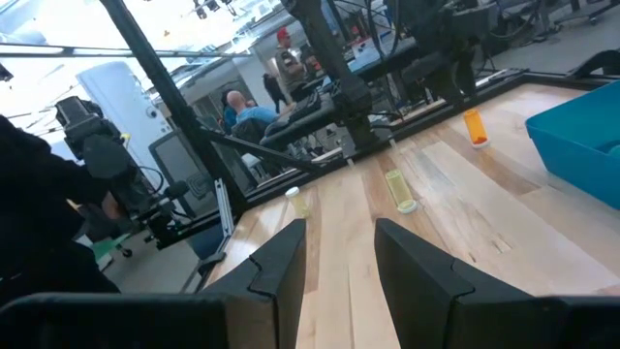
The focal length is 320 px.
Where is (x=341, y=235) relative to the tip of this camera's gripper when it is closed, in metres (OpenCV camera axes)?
(0.037, 0.075, 0.386)

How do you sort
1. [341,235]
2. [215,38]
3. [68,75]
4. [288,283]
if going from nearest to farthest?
[288,283], [341,235], [68,75], [215,38]

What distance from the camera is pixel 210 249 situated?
0.820 m

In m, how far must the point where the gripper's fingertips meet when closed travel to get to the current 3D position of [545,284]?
0.252

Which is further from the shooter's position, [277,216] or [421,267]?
[277,216]

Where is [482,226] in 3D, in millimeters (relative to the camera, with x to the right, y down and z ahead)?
(197, 58, 359)

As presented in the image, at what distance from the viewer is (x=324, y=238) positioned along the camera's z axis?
1.671 feet

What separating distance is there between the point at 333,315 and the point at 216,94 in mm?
4543

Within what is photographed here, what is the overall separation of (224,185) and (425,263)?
77.6 centimetres

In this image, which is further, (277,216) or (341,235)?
(277,216)

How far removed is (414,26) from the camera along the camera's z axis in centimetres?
47.2

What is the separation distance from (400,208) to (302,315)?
210 millimetres

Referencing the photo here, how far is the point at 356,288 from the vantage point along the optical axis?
0.370m

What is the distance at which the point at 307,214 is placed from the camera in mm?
624

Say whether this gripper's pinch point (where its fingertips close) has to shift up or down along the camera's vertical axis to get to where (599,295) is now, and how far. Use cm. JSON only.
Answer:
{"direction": "down", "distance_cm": 7.2}

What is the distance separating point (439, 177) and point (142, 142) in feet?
13.710

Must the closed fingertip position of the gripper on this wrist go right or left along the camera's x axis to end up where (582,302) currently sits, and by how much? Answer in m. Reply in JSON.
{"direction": "right", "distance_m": 0.020}

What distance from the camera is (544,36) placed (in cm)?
413.4

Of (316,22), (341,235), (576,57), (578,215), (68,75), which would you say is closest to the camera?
(578,215)

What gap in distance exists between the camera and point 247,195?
874mm

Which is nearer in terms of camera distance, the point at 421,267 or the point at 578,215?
the point at 421,267

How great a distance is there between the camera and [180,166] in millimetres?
2086

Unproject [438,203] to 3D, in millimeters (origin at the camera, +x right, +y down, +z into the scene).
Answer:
(179, 38, 442)

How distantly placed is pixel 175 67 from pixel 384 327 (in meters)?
4.736

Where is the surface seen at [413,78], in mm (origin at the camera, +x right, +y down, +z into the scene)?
(150, -144, 462)

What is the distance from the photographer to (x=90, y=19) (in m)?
3.365

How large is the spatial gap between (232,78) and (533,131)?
4530mm
